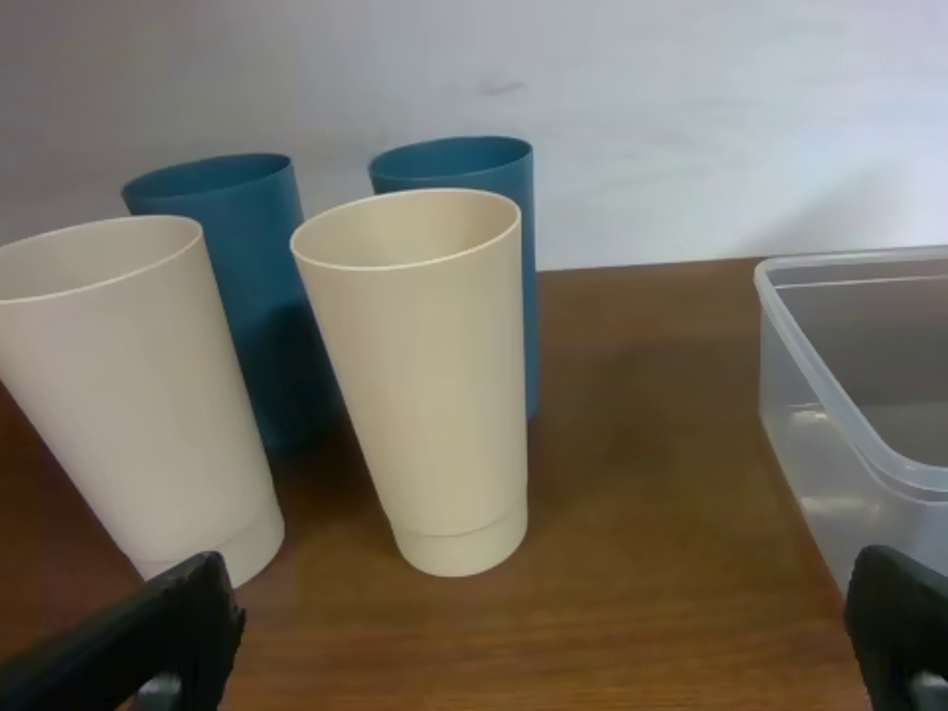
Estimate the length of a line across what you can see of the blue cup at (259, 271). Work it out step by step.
Actual size ≈ 16.9 cm
Edges: (197, 162), (337, 407)
Size in the image = √((337 − 197)² + (407 − 162)²) = 282 px
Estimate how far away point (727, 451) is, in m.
0.375
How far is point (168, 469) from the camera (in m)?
0.266
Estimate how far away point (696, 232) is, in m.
0.610
